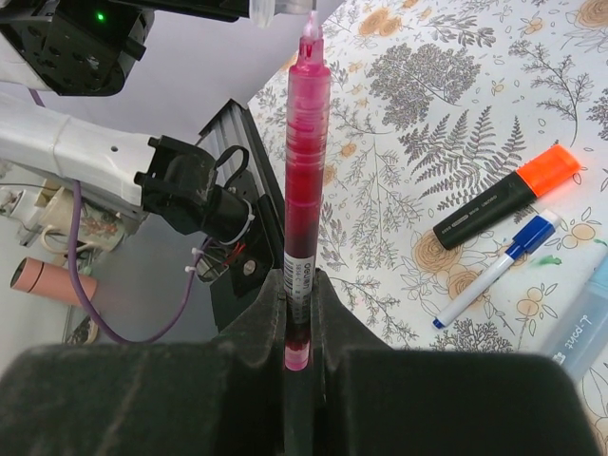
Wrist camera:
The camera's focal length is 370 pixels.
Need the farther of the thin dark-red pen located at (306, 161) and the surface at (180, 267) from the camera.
The surface at (180, 267)
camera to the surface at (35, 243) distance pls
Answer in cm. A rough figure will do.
121 cm
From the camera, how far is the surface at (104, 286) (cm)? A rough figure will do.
74 cm
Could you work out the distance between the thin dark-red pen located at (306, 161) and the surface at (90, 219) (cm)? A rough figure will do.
78 cm
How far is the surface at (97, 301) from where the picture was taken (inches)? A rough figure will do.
29 in
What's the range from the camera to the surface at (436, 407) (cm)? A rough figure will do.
3 cm
